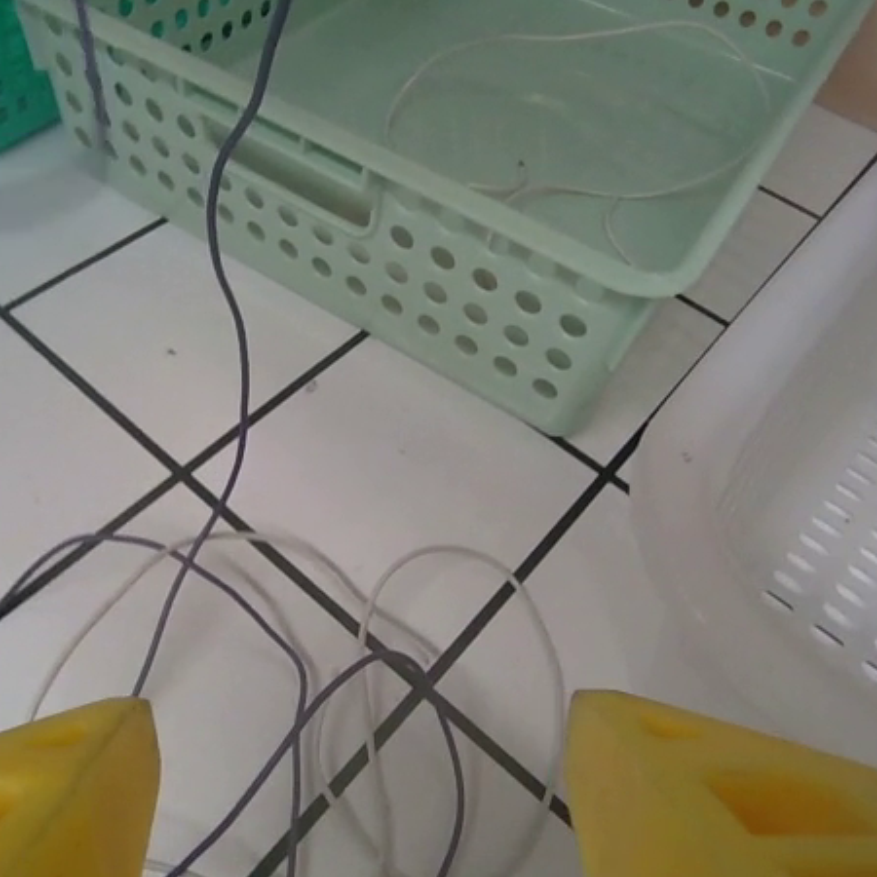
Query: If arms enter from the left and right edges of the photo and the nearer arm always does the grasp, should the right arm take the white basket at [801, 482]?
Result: Yes.
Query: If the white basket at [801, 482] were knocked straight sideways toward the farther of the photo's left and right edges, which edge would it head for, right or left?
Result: Left.
